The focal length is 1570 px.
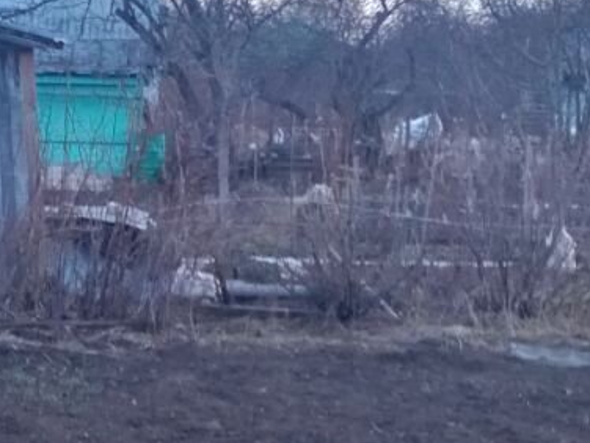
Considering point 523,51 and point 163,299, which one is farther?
point 523,51

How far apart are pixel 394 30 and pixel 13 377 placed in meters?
16.3

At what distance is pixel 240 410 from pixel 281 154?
19.5ft

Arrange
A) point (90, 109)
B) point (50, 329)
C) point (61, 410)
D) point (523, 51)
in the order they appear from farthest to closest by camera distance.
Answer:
1. point (523, 51)
2. point (90, 109)
3. point (50, 329)
4. point (61, 410)

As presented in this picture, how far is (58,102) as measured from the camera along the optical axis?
18.2 metres

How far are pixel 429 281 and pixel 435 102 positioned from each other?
30.9 feet

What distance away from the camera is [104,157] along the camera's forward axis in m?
11.9

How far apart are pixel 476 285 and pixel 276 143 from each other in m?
3.60

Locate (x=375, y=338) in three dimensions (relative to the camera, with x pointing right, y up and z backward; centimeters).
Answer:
(54, -80, -1099)

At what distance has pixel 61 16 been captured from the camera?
23110mm

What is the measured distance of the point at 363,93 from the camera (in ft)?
77.4

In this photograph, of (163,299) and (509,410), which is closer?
(509,410)

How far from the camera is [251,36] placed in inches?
860

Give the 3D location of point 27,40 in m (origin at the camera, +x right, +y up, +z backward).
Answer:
(-1.99, 1.35, -11.54)

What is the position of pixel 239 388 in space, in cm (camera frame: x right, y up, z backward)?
(-32, -95, -898)

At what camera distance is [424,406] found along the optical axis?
28.6 feet

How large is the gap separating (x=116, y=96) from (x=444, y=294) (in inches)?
135

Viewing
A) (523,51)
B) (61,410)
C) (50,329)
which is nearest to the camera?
(61,410)

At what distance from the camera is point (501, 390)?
9.23 m

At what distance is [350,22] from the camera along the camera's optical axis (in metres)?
24.0

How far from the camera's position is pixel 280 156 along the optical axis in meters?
14.1

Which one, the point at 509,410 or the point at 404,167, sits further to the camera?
the point at 404,167

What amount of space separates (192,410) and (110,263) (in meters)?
2.79
